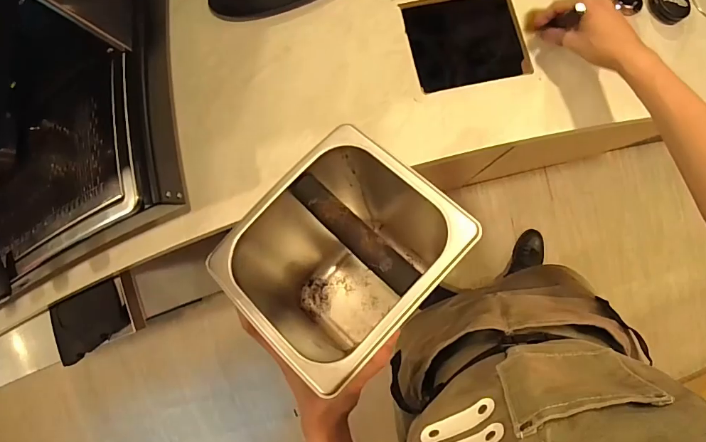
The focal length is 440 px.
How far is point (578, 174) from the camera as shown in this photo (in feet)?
4.377

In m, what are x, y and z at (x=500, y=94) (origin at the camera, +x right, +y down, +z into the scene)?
(0.180, -0.167, 0.526)

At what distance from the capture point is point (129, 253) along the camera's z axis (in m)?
0.599

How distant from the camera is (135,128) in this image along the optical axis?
1.474 feet

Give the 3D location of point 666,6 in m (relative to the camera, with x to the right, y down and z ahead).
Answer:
(0.425, -0.346, 0.469)

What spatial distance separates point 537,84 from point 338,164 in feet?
0.995

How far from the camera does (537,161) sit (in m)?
1.377

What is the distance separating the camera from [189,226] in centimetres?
57.5

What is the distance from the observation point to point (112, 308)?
2.179 ft

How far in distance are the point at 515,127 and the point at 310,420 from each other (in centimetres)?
41.5

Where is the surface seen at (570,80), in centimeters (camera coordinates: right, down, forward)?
(27.7, -19.9, 51.7)

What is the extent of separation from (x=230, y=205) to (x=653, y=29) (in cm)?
65.1

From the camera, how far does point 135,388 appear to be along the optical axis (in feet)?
5.256

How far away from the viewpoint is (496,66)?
862mm

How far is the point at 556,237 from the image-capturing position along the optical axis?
1.359 m
